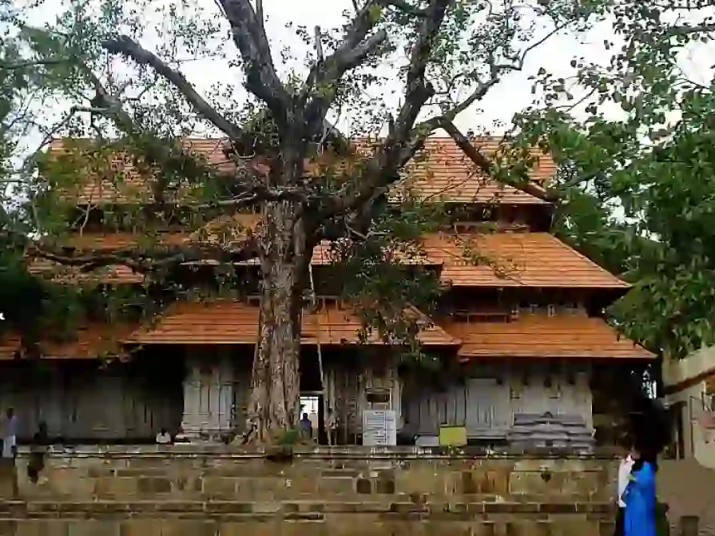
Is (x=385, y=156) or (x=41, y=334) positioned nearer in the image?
(x=385, y=156)

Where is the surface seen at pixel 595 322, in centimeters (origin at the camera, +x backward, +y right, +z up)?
(-2112, 447, -102)

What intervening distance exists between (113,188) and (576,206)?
16.7 feet

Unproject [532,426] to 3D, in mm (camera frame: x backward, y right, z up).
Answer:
(-13882, 2163, -1957)

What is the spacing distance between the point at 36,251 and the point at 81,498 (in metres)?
2.81

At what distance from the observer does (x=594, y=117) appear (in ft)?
28.0

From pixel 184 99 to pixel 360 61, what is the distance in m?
1.96

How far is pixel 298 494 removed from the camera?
1056 centimetres

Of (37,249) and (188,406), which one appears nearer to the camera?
(37,249)

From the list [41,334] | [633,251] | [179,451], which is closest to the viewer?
[633,251]

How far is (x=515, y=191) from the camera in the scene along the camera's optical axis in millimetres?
21963

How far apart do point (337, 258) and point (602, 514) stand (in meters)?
5.50

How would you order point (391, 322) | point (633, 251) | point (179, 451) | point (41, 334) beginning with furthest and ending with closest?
point (41, 334)
point (391, 322)
point (179, 451)
point (633, 251)

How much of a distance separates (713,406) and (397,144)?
17208mm

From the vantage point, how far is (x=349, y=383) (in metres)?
20.4

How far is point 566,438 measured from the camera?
13442 millimetres

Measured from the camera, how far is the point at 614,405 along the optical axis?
25350mm

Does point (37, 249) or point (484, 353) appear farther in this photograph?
point (484, 353)

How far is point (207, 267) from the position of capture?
15.1 m

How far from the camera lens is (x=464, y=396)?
2092 centimetres

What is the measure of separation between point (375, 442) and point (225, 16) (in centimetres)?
839

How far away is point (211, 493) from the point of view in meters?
10.6

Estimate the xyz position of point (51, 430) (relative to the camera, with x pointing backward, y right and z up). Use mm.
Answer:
(-21320, -5909, -3133)
